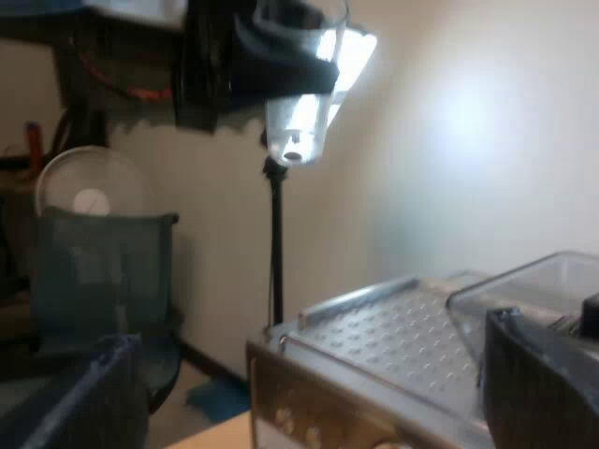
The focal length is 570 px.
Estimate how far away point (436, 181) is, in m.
1.39
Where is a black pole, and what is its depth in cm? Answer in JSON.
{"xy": [274, 242], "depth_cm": 142.1}
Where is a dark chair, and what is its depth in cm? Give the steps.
Location: (94, 270)
Edges: (32, 310), (171, 310)
Span in pixels = 171 − 32 = 139 px
True span ≈ 39.2 cm
Depth = focal length × true span / span in pixels = 570 × 39.2 / 139 = 160.7 cm
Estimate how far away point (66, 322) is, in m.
1.64
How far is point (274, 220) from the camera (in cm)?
138.6
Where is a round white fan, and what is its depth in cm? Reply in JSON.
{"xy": [92, 182], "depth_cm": 223.3}
